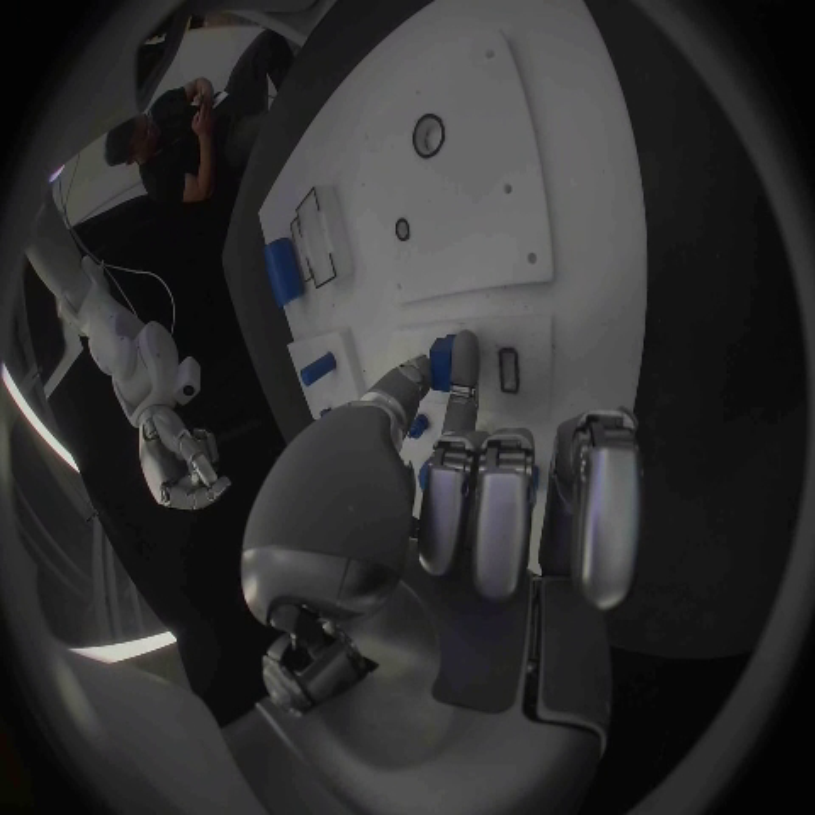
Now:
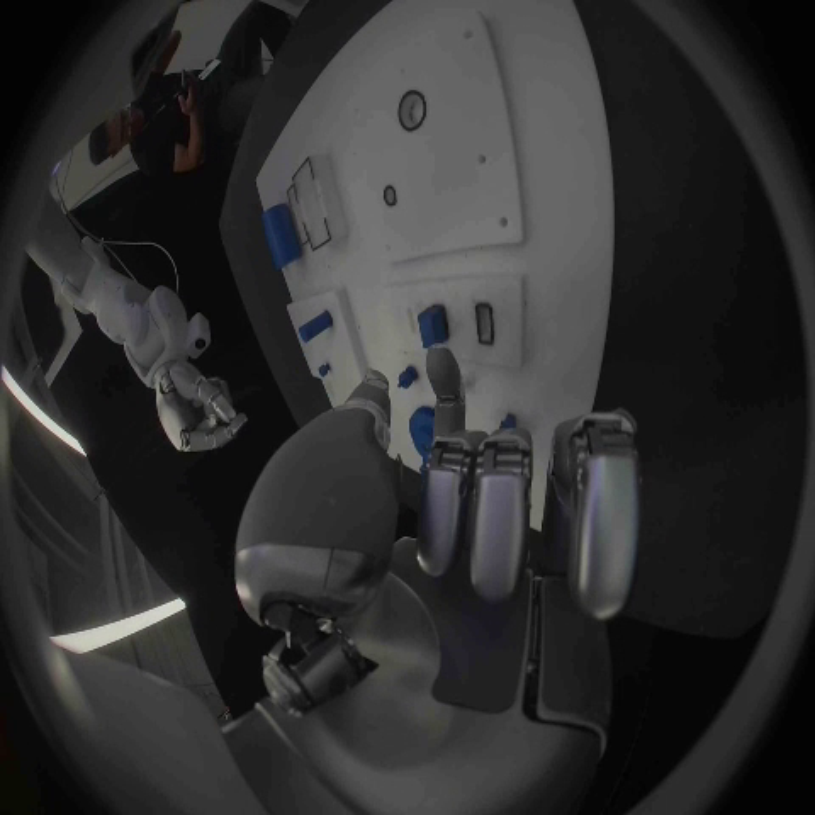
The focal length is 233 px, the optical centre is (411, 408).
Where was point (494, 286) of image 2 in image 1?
[521, 329]
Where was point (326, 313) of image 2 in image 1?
[330, 355]
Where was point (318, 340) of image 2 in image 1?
[320, 383]
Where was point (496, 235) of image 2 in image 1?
[523, 272]
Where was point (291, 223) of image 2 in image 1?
[294, 258]
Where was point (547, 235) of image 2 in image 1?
[578, 271]
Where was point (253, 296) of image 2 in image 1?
[254, 333]
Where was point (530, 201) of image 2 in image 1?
[559, 234]
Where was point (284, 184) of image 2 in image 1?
[287, 216]
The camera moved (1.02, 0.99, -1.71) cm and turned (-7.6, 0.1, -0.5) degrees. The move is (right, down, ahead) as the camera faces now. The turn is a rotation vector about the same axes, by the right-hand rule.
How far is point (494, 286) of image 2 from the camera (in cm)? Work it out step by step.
Match in image 1: (521, 329)
Lens distortion: too large to triangulate
Depth by eye ~ 12.9 cm
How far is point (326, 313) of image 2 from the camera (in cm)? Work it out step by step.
Match in image 1: (330, 355)
Lens distortion: too large to triangulate
Depth by eye ~ 25.2 cm
